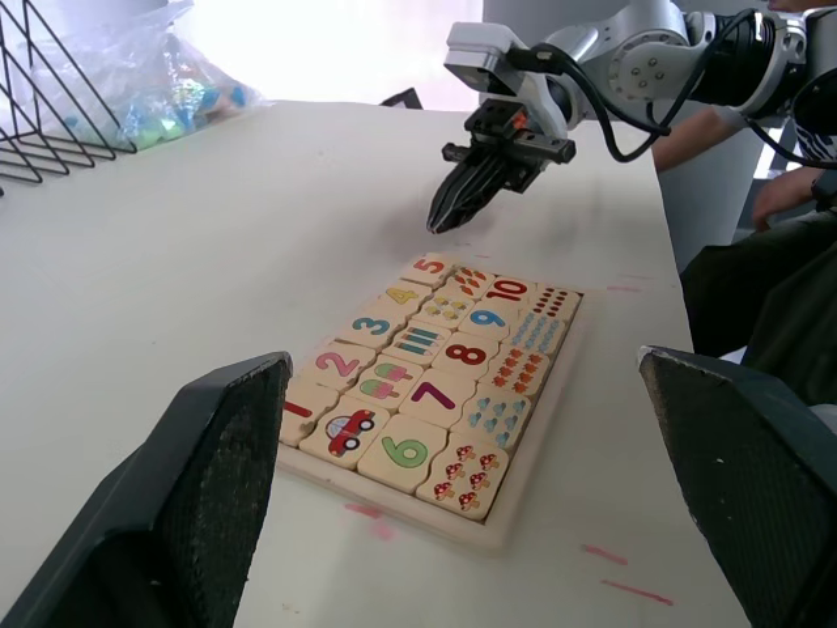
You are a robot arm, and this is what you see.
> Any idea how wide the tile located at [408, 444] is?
Approximately 2.6 cm
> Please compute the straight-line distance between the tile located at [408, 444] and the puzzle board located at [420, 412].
Approximately 2.0 cm
